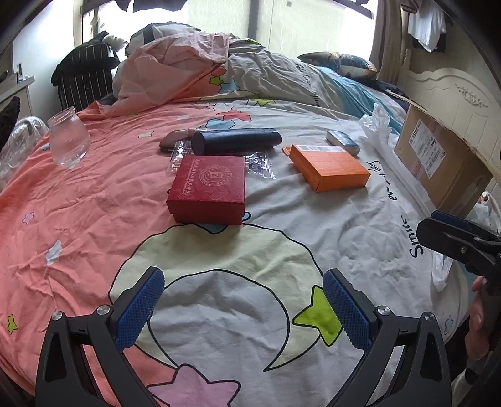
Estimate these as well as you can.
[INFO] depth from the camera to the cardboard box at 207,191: 16.7 centimetres
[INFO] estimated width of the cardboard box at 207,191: 6.7 centimetres
